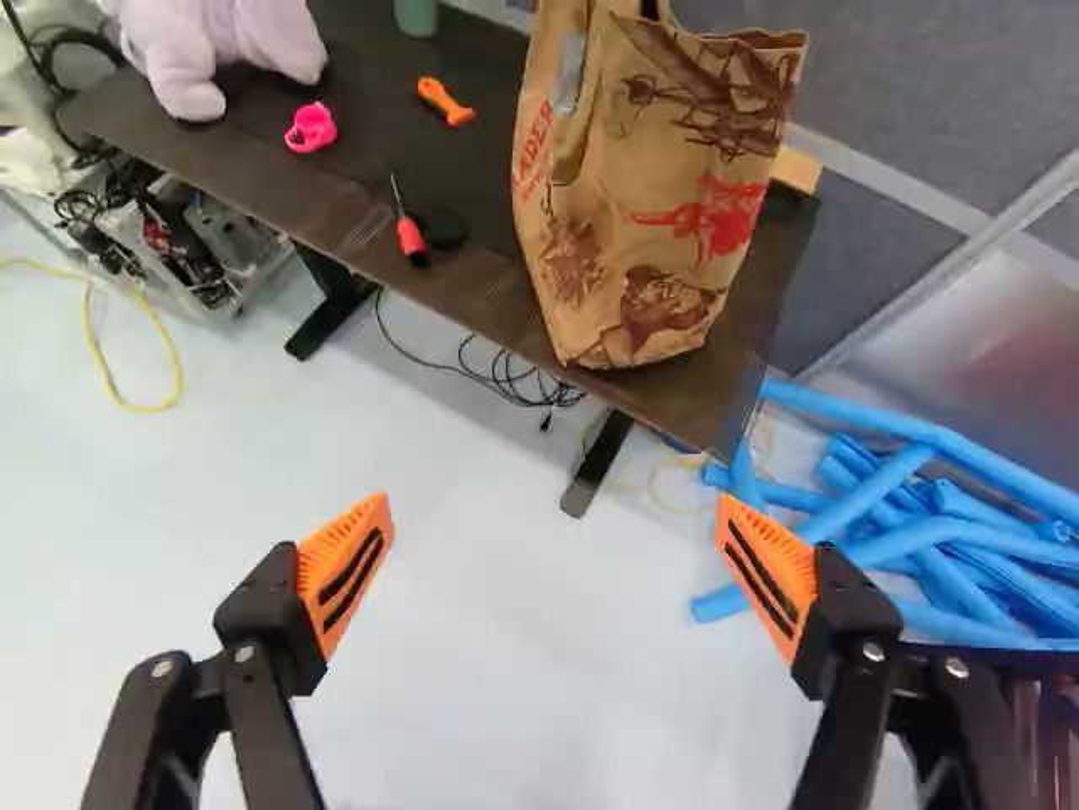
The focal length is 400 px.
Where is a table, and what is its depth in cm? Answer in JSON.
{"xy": [742, 373], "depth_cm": 48.9}
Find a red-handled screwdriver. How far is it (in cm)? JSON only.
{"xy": [408, 242], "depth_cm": 48.4}
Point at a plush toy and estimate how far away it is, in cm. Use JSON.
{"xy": [221, 51], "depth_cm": 55.6}
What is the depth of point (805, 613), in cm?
11.6
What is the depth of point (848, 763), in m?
0.080
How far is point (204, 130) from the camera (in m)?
0.561
